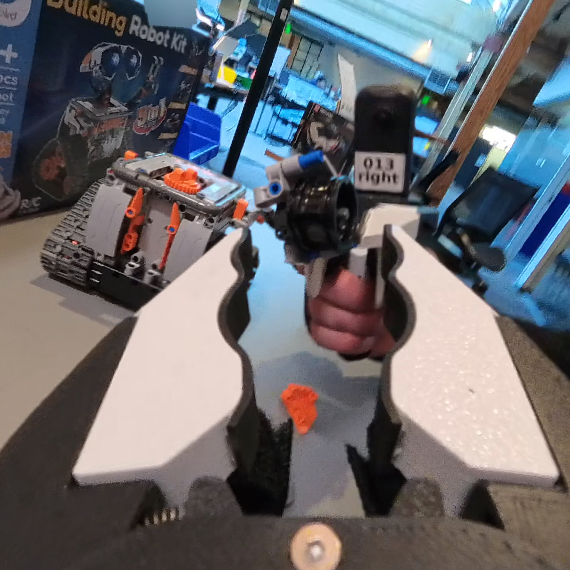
The surface at x=374, y=560 appears at a camera distance of 5 cm.
The surface at x=110, y=8 lies at a distance from the surface at x=540, y=290 of about 477 cm.
The surface at x=491, y=314 lies at a distance from the surface at x=12, y=444 of about 9 cm.
Going straight from the surface at x=374, y=560 to the surface at x=428, y=271 covers 7 cm.
The surface at x=428, y=271 lies at roughly 10 cm from the camera.
The scene depth at the surface at x=78, y=416 is 7 cm.
